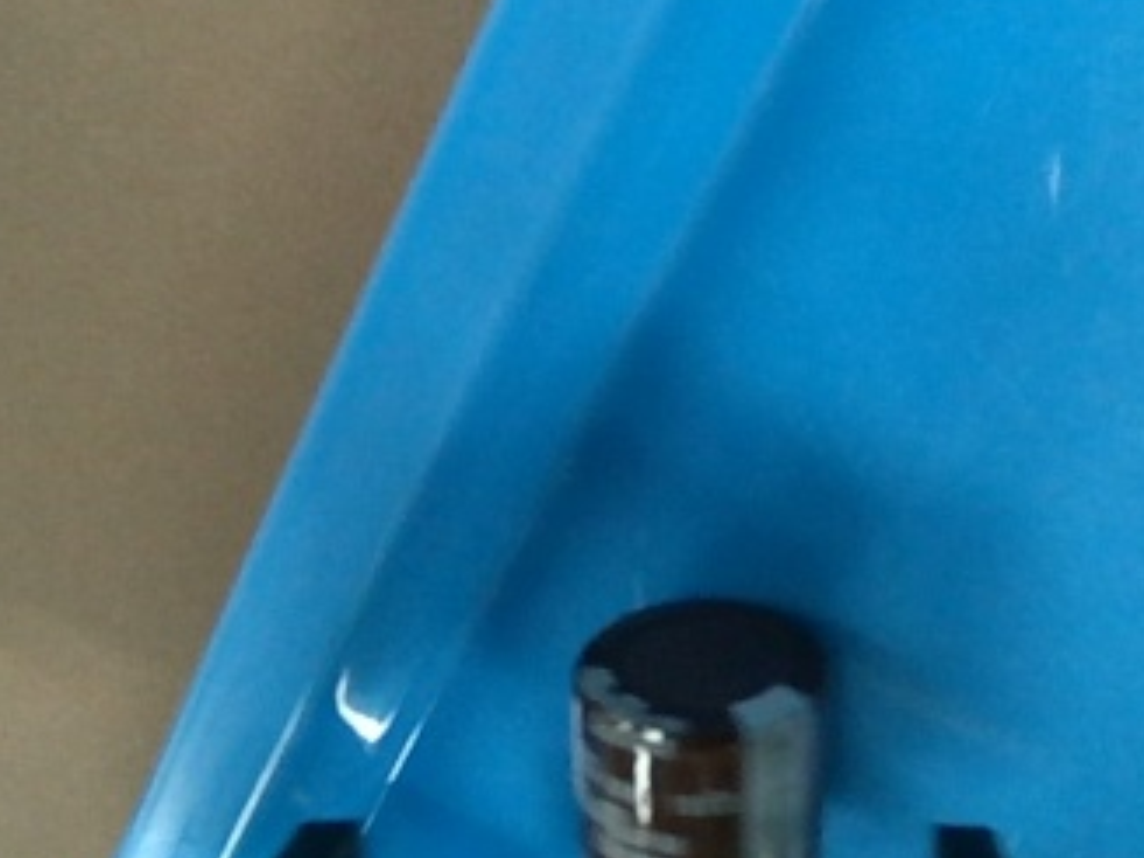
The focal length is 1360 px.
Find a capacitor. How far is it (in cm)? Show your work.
Position in the image: (697, 824)
Edges: (582, 824), (816, 824)
Apparent size = 816 − 582 = 234 px
Physical size ≈ 2.6 cm
Distance from the camera = focal length × physical size / apparent size = 1360 × 2.6 / 234 = 15.1 cm
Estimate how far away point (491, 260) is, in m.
0.126
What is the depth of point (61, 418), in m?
0.177
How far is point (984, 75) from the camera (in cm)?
14.0
